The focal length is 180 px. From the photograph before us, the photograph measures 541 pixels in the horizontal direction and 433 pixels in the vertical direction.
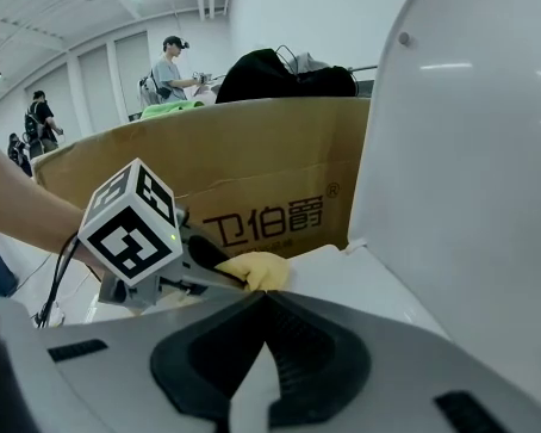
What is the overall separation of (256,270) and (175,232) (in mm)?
110

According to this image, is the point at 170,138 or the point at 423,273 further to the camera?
the point at 170,138

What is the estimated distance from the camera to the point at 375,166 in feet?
0.724

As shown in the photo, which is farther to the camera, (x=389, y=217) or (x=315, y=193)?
(x=315, y=193)

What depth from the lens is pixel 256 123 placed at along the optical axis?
259mm

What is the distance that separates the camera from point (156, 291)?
152 millimetres

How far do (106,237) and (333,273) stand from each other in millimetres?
273

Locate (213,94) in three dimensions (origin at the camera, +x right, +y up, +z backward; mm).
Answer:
(-147, 315, -398)

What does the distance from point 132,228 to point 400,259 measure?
29.3 centimetres

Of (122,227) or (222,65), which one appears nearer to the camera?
(122,227)

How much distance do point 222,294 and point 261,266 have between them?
2.34 inches

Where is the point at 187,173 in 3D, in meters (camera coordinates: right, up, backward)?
(-0.136, 0.070, -0.273)

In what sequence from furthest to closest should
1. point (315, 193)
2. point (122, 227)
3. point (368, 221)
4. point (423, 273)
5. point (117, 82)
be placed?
point (117, 82)
point (315, 193)
point (368, 221)
point (423, 273)
point (122, 227)

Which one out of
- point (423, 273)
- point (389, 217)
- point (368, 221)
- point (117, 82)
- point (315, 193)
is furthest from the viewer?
point (117, 82)

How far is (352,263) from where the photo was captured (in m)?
0.261

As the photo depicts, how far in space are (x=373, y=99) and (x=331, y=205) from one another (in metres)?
0.241

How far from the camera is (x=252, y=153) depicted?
0.286m

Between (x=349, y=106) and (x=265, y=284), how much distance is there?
327mm

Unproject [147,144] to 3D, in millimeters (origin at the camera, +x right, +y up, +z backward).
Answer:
(-186, 106, -227)

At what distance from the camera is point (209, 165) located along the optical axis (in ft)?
0.908

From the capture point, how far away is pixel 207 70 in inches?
91.12

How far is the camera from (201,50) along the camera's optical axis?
211.9 cm

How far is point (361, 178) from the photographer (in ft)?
0.808
